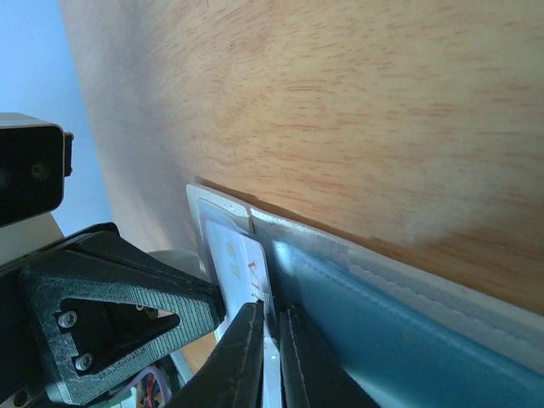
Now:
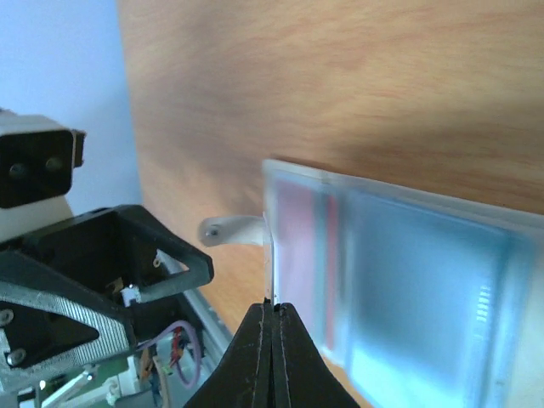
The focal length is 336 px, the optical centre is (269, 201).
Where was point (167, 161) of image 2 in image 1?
[122, 182]
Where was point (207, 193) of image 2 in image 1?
[155, 220]
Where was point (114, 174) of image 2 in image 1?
[85, 197]
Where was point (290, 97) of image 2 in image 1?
[198, 99]
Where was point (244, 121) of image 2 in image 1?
[166, 136]
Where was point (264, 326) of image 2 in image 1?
on the gripper
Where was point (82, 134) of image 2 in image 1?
moved
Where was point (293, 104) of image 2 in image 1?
[202, 108]
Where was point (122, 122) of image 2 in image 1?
[88, 141]
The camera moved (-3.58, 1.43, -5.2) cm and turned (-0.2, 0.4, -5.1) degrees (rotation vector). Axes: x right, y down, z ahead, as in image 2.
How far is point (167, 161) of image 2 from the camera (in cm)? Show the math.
Same point in image 1: (122, 182)
Lens distortion: small
Corrected for the turn = (122, 182) rotated by (0.2, -0.4, 5.1) degrees = (121, 168)
Disparity in x = 121 - 167 = -46 px
Pixels from centre = 121 - 269 = -148 px
Depth = (focal length × move right - pixels from centre × move ahead) / disparity = (336 × (-3.58) - (-148) × (-5.2)) / (-46) = (-1202.88 - 769.6) / (-46) = -1972.48 / (-46) = 42.9 cm
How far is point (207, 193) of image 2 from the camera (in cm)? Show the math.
Same point in image 1: (155, 220)
Lens distortion: small
Corrected for the turn = (155, 220) rotated by (0.2, -0.4, 5.1) degrees = (151, 209)
Disparity in x = 151 - 207 = -56 px
Pixels from centre = 151 - 269 = -118 px
Depth = (focal length × move right - pixels from centre × move ahead) / disparity = (336 × (-3.58) - (-118) × (-5.2)) / (-56) = (-1202.88 - 613.6) / (-56) = -1816.48 / (-56) = 32.4 cm
